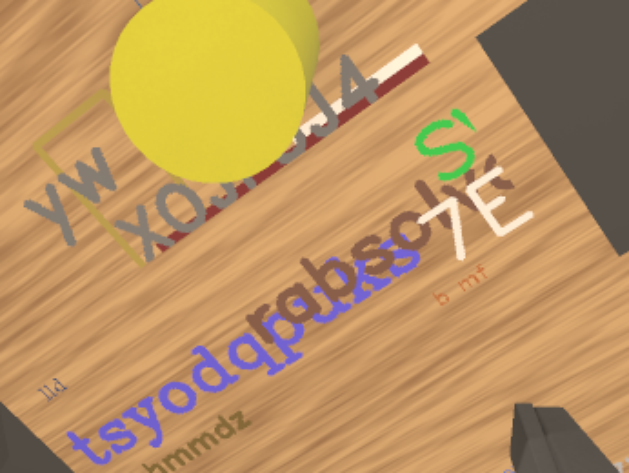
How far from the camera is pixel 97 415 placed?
0.257m

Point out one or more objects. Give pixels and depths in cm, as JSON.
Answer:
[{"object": "cylinder", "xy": [217, 73], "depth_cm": 16.3}]

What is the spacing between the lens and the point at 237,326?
242 millimetres

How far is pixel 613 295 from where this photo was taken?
232 mm

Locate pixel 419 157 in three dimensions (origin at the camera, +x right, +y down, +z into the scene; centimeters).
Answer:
(2.7, -2.0, 22.0)

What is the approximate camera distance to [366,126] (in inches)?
8.56

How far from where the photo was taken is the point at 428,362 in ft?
0.798

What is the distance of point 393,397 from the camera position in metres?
0.248

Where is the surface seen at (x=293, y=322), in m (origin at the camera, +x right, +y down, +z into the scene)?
(-0.006, 0.024, 0.241)

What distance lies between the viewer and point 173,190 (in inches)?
8.95

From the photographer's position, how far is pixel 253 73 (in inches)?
6.40
